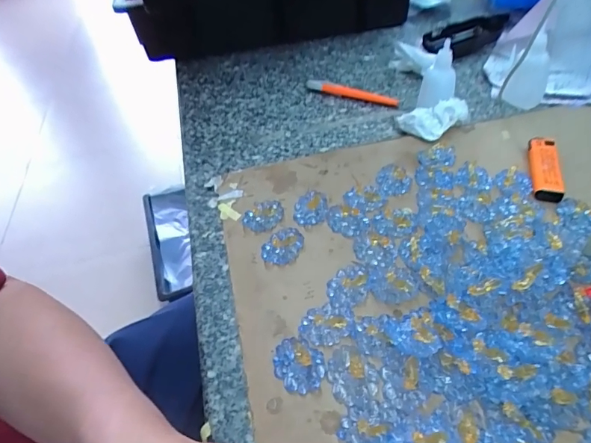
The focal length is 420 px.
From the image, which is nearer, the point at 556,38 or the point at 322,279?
the point at 322,279

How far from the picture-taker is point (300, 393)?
0.874 ft

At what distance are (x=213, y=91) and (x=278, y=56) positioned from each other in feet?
0.417

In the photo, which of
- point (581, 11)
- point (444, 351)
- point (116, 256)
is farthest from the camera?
point (116, 256)

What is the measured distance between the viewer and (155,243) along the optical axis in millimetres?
1252

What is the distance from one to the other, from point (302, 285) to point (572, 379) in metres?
0.182

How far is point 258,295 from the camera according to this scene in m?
0.323

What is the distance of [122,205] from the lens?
1.743m

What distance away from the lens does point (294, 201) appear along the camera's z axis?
383 millimetres

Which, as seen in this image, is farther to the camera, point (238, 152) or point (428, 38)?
point (428, 38)

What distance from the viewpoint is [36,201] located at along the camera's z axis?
1863mm

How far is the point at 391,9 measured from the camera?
0.593 metres

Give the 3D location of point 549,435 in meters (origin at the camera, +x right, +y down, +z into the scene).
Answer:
(0.140, 0.118, 0.229)

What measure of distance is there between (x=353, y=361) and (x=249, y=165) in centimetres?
24.3

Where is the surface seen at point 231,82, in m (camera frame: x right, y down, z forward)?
(-0.086, -0.190, 0.569)

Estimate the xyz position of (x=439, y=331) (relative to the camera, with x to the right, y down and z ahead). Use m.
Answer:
(0.095, 0.072, 0.275)

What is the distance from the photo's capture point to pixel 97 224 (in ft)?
5.574

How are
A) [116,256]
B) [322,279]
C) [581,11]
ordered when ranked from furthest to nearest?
1. [116,256]
2. [581,11]
3. [322,279]

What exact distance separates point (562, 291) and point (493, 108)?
266 millimetres

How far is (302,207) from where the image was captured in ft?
1.226

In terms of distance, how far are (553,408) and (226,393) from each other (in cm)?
19.7

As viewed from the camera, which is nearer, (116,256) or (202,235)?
(202,235)

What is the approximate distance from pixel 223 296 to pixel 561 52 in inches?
21.33
